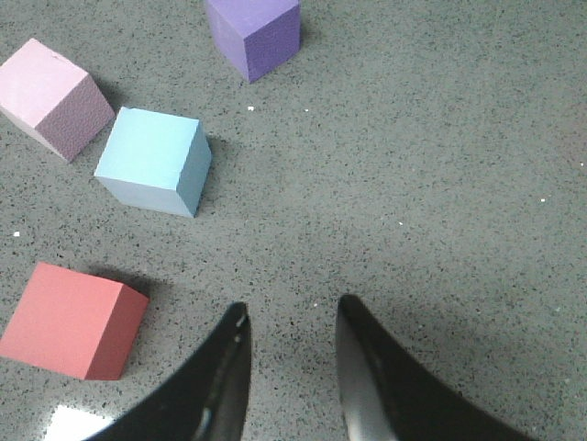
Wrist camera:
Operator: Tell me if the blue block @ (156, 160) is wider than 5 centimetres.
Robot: yes
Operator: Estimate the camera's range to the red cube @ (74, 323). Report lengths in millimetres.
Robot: About 289 millimetres.
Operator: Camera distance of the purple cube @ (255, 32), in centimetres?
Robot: Depth: 37.3 centimetres.
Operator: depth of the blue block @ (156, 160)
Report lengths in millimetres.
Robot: Roughly 329 millimetres from the viewpoint.
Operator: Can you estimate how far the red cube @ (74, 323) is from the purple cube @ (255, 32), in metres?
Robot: The distance is about 0.257 metres.
